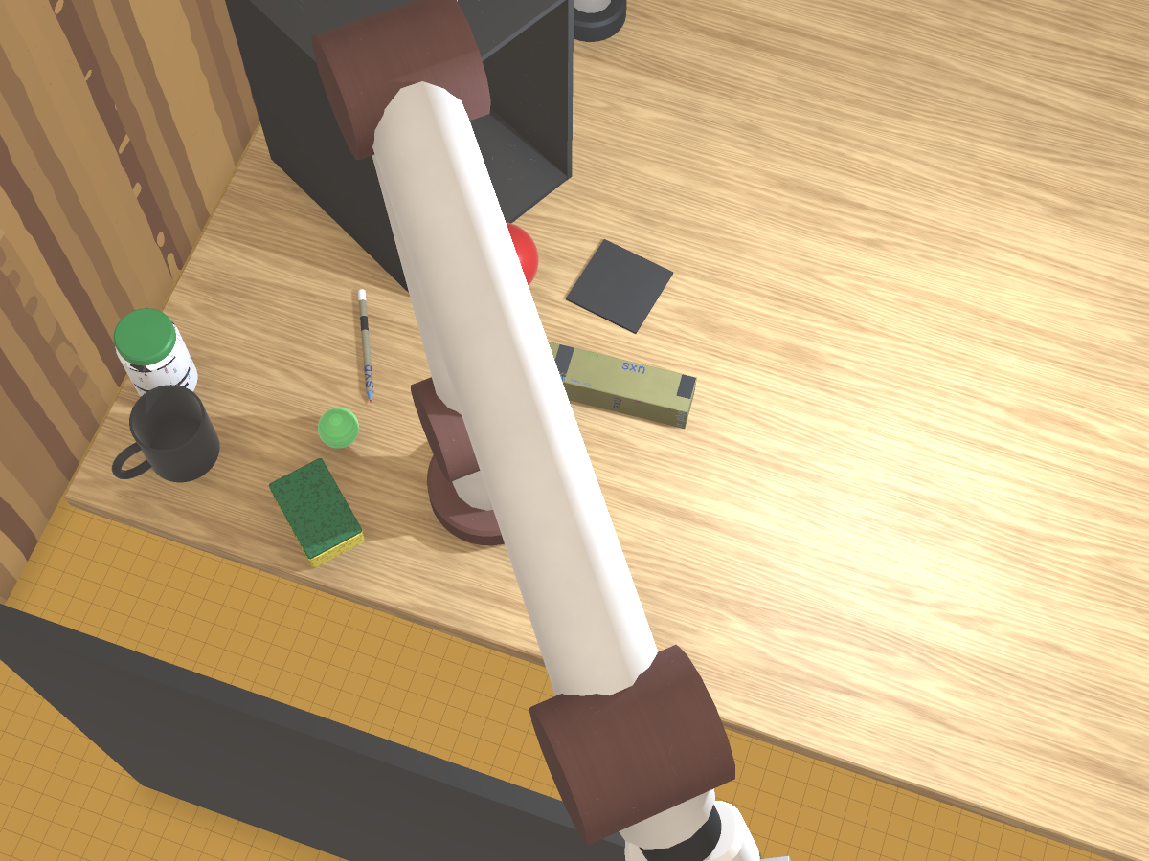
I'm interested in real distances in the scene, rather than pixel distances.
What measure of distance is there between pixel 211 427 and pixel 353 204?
0.29 metres

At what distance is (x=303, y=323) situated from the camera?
68.43 inches

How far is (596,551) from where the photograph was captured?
41.43 inches

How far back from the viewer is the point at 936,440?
1.68m

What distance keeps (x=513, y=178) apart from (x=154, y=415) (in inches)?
19.35

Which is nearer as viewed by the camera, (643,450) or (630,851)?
(630,851)

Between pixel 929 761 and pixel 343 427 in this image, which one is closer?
pixel 929 761

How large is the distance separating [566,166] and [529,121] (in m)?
0.07

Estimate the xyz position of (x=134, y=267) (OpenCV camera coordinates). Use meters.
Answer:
(-0.672, -0.249, 2.389)

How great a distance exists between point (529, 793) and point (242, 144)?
1.57m

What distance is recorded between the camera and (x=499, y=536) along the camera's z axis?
5.260 feet

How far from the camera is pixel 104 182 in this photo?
221.2cm

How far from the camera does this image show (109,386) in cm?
243.4

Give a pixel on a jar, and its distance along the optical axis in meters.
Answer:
(153,351), 1.597 meters

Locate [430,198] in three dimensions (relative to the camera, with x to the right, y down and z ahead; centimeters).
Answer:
(-10.4, -16.7, 112.4)

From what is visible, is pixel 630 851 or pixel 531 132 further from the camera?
pixel 531 132

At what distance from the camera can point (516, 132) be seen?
184.0cm

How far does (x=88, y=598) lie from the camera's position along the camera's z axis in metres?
2.32

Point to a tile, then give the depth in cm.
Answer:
(619, 286), 175.7 cm
